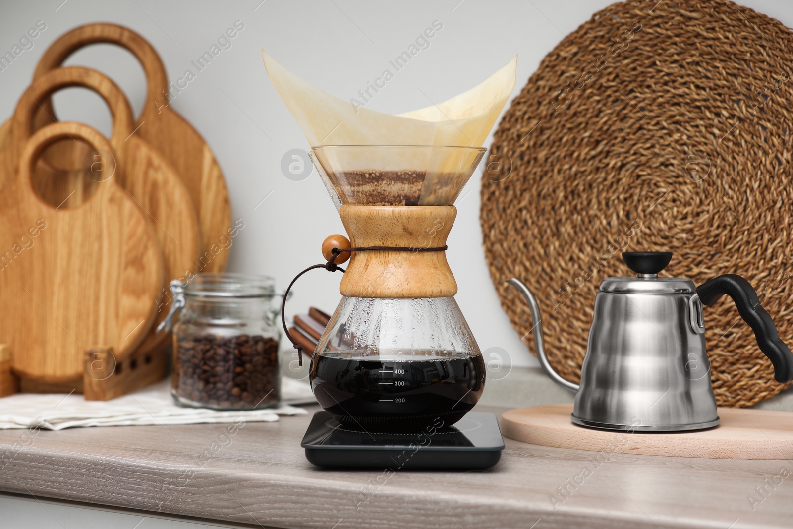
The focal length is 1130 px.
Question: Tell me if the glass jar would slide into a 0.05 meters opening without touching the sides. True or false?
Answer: False.

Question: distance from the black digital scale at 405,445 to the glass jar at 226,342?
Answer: About 0.275 meters.

